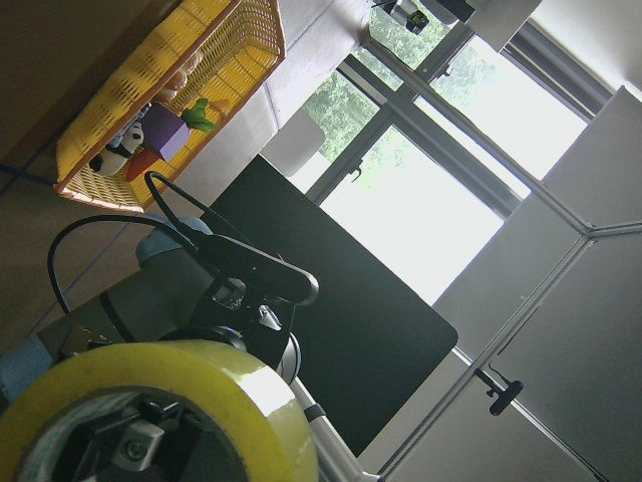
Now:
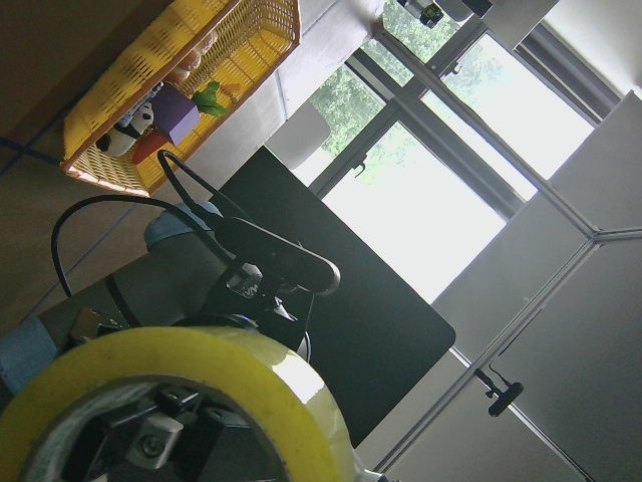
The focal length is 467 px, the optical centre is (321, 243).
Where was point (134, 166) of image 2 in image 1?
[128, 183]
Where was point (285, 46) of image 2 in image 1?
[271, 61]
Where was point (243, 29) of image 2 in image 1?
[228, 47]
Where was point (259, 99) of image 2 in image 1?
[249, 112]
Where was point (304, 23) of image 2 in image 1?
[290, 37]
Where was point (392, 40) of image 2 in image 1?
[380, 48]
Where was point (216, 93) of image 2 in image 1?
[205, 109]
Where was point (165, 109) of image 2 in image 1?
[154, 129]
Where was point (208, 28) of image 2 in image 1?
[192, 49]
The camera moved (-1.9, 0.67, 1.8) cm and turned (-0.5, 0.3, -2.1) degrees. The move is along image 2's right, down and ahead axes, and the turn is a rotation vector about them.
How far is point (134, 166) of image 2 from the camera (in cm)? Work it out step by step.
Same point in image 1: (128, 183)
Lens distortion: small
Corrected for the turn = (128, 183) rotated by (0.5, -0.3, 2.1) degrees = (127, 172)
Disparity in x = 127 − 134 = -7 px, too small to triangulate
Depth by eye ≈ 80.5 cm
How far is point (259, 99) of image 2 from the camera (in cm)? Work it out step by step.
Same point in image 1: (249, 112)
Lens distortion: small
Corrected for the turn = (249, 112) rotated by (0.5, -0.3, 2.1) degrees = (251, 105)
Disparity in x = 251 − 259 = -8 px, too small to triangulate
Depth by eye ≈ 111.7 cm
